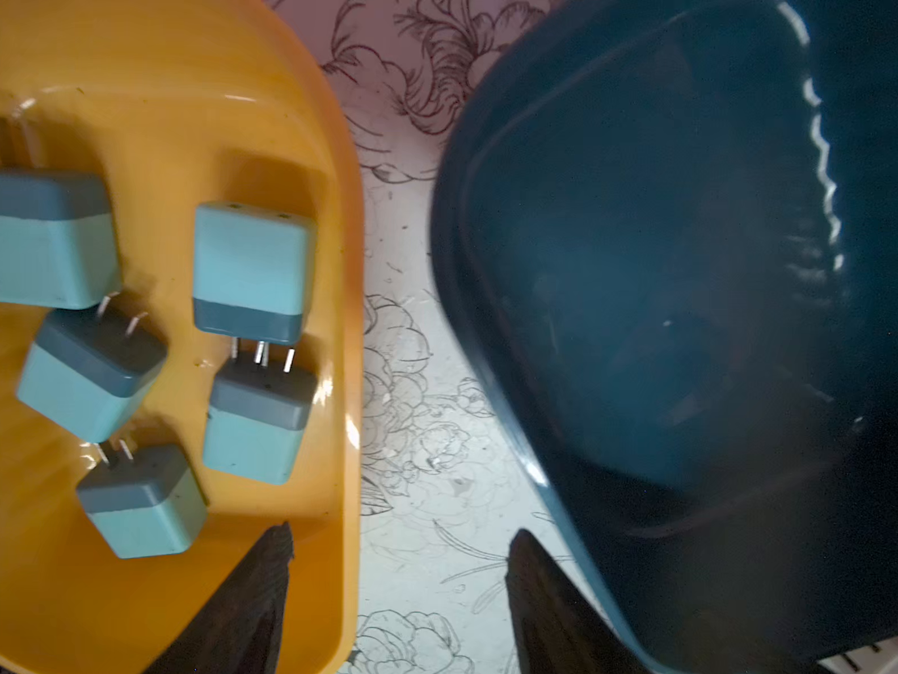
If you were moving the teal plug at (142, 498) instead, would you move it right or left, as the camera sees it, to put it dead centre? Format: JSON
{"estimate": "right"}
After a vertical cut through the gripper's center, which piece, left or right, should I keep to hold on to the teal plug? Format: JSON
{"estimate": "left"}
